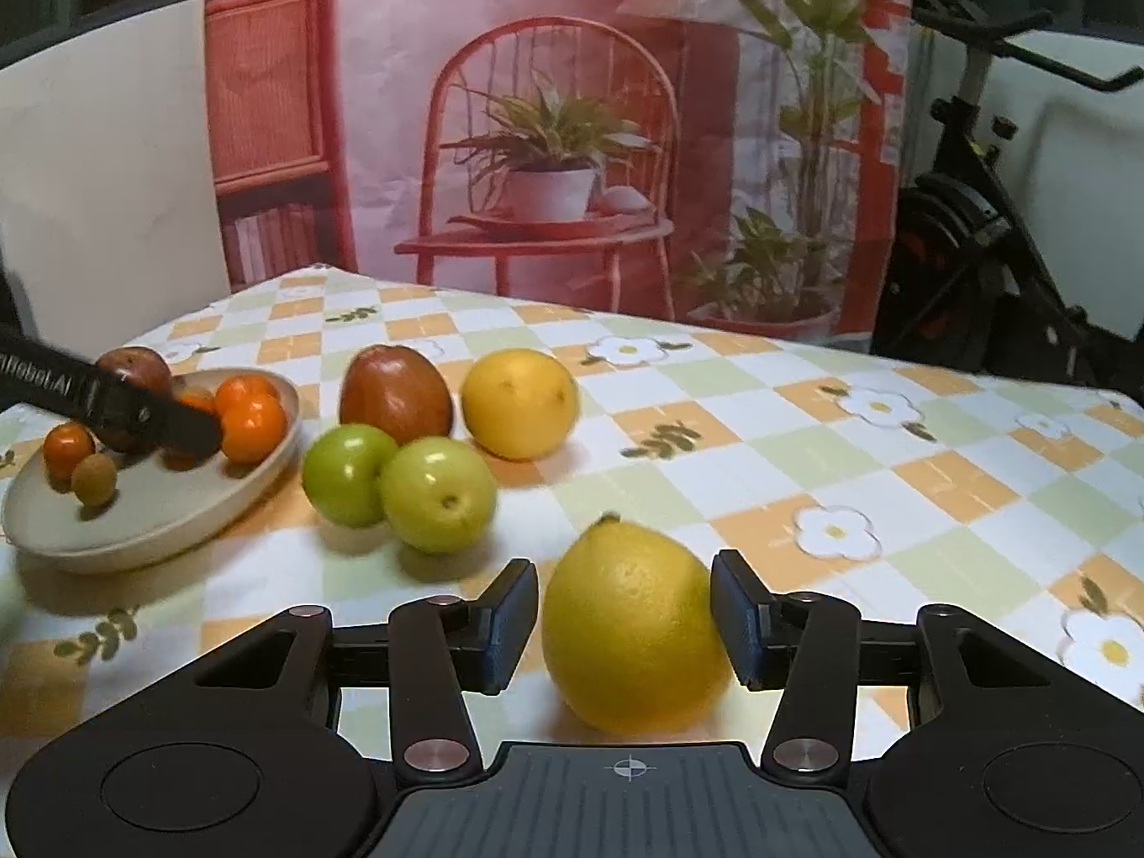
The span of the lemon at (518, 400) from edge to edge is 5.7 cm.
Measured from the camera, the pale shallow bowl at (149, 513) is 25.1 cm away.
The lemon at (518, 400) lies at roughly 28.4 cm from the camera.
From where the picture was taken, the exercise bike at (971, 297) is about 111.0 cm away.
